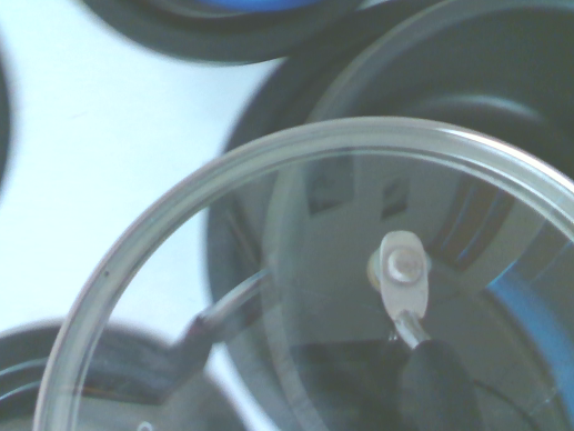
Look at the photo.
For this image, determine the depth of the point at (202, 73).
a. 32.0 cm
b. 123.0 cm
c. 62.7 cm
a
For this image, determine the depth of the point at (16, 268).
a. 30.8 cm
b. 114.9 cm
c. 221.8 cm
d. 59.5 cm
a
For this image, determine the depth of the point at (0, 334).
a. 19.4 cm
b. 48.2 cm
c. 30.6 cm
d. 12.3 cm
c
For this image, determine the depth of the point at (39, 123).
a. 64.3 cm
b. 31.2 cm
b
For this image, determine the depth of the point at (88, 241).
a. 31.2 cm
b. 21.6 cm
a
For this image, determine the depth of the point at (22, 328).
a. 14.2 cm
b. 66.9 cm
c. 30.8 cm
c
